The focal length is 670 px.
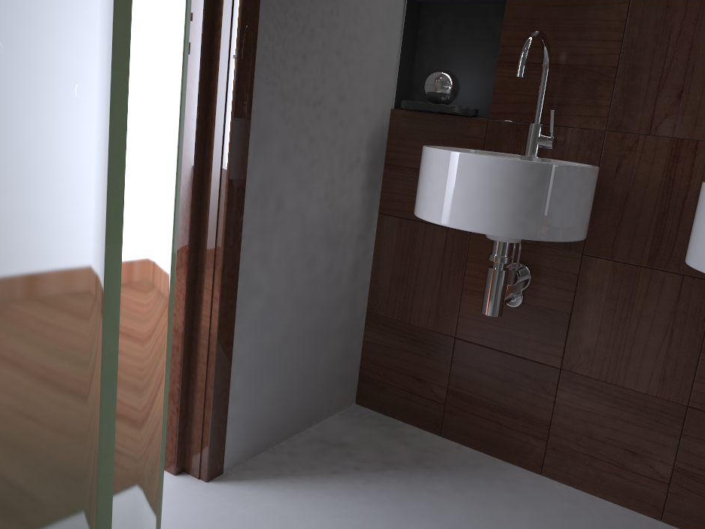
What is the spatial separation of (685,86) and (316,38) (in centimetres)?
88

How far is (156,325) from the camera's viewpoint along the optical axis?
408 millimetres

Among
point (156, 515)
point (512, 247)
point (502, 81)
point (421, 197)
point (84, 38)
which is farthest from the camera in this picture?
point (502, 81)

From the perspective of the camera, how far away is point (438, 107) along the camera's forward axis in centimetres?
180

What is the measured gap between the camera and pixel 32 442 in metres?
0.35

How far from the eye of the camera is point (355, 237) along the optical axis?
1.98m

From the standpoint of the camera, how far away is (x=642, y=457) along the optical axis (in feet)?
5.59

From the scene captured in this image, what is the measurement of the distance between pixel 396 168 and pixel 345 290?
1.29ft

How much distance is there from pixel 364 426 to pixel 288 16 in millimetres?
1195

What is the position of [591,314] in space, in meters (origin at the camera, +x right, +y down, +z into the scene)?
(0.62, 0.13, 1.74)

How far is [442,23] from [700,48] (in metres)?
0.74

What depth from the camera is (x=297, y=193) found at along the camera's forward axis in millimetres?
1707

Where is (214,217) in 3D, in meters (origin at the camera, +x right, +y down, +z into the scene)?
(-0.31, -0.11, 1.52)

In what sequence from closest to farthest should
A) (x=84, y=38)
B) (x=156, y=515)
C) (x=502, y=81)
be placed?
(x=84, y=38) → (x=156, y=515) → (x=502, y=81)

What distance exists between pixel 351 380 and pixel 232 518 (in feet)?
2.33

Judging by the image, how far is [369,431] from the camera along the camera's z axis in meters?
2.01

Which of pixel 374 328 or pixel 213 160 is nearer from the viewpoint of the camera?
pixel 213 160

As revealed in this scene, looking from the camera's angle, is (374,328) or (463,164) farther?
(374,328)

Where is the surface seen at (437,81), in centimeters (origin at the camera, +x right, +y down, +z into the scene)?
(23, -50, 183)

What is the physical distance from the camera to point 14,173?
0.31m

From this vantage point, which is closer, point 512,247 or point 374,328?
point 512,247

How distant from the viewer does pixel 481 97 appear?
1953mm

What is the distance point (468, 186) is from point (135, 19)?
1149mm
